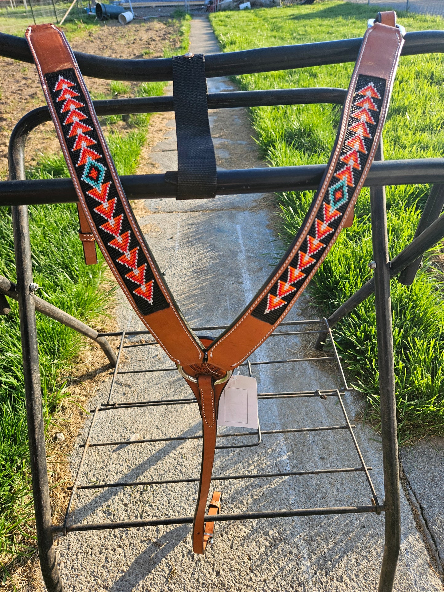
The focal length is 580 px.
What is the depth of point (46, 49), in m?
0.663
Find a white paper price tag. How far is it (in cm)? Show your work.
Position in the image: (239, 403)
Edges: (235, 426), (244, 376)
Span in the image = √((244 − 235)² + (426 − 376)²) = 51 px
Real span ≈ 7.8 cm
Depth = focal length × real span ÷ span in the image = 580 × 7.8 ÷ 51 = 88.7 cm
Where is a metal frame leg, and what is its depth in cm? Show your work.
Position in the image: (33, 386)
Edges: (23, 138), (48, 589)
Span in the image = √((48 − 23)² + (589 − 138)²) = 452 px
Real span ≈ 64.9 cm
Depth = focal length × real span ÷ span in the image = 580 × 64.9 ÷ 452 = 83.3 cm
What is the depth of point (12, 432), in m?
1.141
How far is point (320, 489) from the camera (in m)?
1.085
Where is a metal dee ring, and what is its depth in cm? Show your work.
Position in the image: (195, 379)
Edges: (178, 373), (229, 378)
Span in the image = √((229 − 178)² + (378 − 373)²) = 51 px
Real span ≈ 6.9 cm
Depth = focal length × real span ÷ span in the image = 580 × 6.9 ÷ 51 = 78.5 cm
